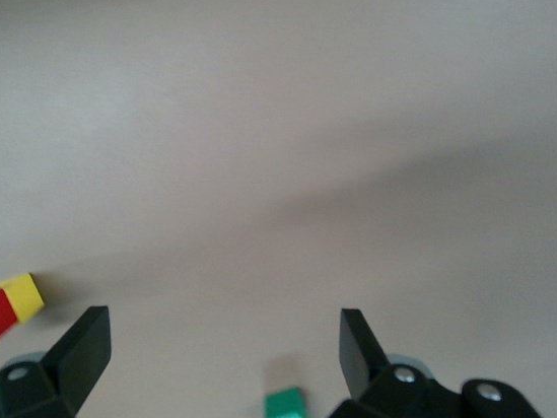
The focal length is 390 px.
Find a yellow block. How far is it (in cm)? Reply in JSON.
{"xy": [21, 290], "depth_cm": 50.1}
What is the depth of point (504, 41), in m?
0.46
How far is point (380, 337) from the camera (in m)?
0.53
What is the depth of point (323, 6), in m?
0.45
